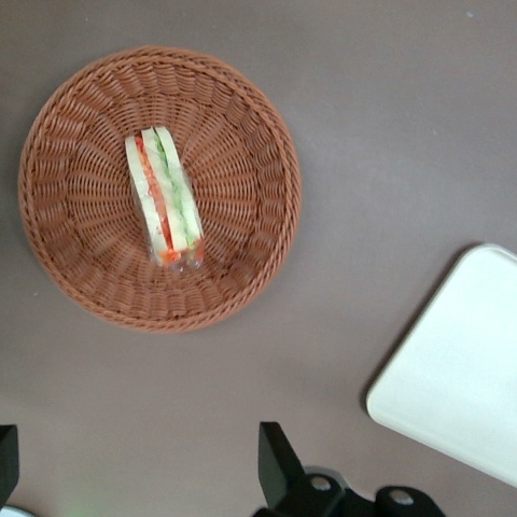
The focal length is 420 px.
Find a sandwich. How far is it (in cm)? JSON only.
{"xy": [164, 198], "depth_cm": 38.7}
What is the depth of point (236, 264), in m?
0.484
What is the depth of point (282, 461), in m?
0.117
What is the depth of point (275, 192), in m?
0.446
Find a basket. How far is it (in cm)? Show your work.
Location: (67, 129)
Edge pixels: (159, 47), (159, 331)
Size in the image = 331 − 47 = 284 px
Real size ≈ 29.0 cm
Distance = focal length × real size / size in the image = 420 × 29.0 / 284 = 42.9 cm
